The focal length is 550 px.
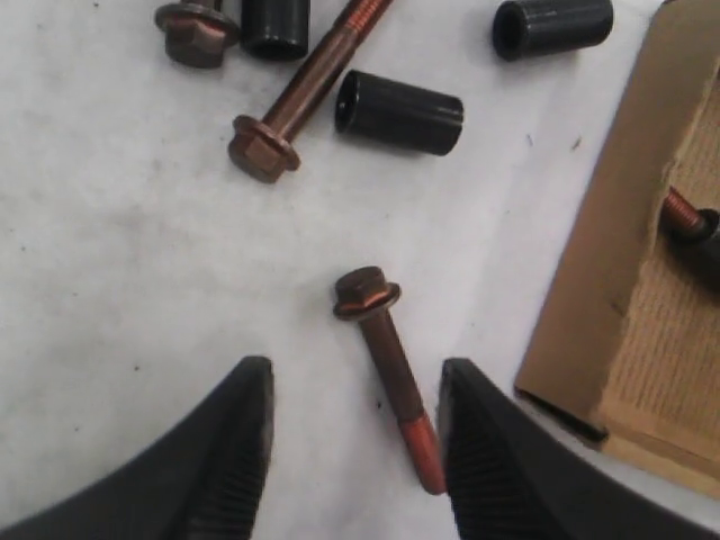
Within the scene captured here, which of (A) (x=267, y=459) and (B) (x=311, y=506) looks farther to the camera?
(B) (x=311, y=506)

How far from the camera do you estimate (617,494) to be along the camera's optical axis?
0.232ft

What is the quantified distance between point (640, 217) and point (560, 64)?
60mm

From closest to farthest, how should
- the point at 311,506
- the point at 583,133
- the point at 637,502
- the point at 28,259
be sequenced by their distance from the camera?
the point at 637,502, the point at 28,259, the point at 311,506, the point at 583,133

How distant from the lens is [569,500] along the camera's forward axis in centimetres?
6.9

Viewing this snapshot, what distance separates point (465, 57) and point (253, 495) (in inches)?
5.46

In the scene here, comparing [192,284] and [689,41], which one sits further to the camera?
[689,41]

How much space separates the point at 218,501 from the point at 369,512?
0.110 meters

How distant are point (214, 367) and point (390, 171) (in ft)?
0.252

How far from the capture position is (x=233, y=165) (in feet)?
0.500

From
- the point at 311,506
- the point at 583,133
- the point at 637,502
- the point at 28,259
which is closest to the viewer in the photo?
the point at 637,502

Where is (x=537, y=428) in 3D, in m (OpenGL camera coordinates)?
(0.028, -0.029, -0.089)

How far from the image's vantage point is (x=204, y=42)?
0.440 feet

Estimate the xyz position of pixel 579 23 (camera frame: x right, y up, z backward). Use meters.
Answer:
(0.067, 0.069, -0.171)

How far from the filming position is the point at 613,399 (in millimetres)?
200

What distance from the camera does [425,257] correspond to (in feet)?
0.571

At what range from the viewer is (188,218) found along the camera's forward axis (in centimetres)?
14.9

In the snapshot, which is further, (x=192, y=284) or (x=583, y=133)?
(x=583, y=133)

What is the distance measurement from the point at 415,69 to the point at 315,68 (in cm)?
3.6

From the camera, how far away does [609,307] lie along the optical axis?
0.161 meters

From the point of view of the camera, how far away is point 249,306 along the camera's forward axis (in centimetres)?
15.6

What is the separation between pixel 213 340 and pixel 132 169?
5.1cm

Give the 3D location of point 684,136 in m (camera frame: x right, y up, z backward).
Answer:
(0.093, 0.031, -0.159)
